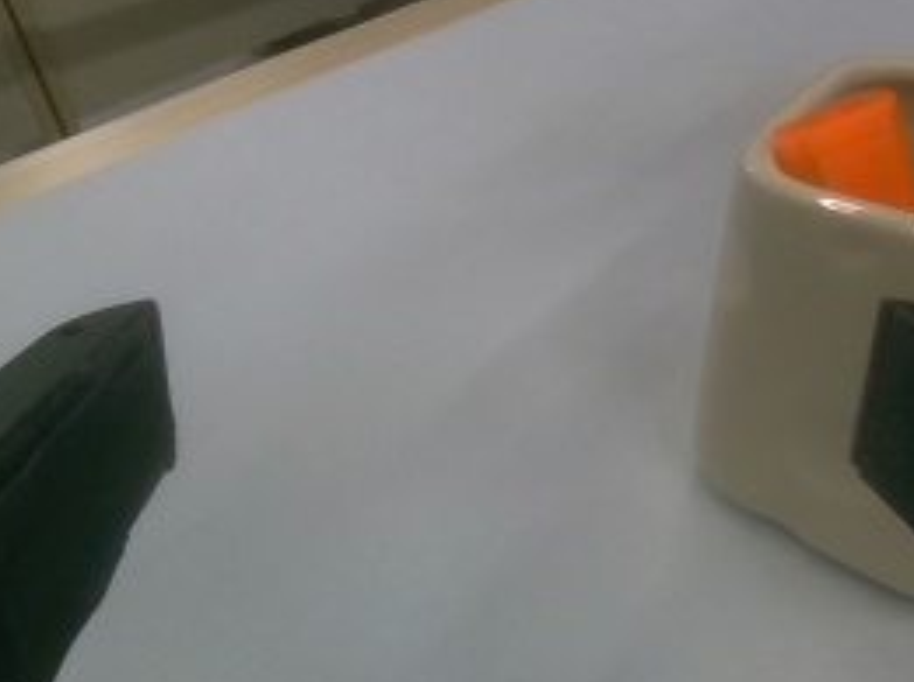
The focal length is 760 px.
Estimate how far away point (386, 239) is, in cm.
33.8
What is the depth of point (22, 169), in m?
0.468
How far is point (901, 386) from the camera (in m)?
0.084
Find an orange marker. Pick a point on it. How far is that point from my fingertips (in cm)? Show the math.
Where the fingertips would meet: at (504, 327), depth ~ 11.2 cm
Orange marker: at (845, 152), depth ~ 15.5 cm
Forward = object depth - fingertip depth = 15.5 - 11.2 = 4.3 cm
Right of the fingertips ~ 7.4 cm
Down from the fingertips ~ -3.3 cm
Total distance = sqrt(forward**2 + right**2 + down**2) = sqrt(4.3**2 + 7.4**2 + (-3.3)**2) = 9.2 cm
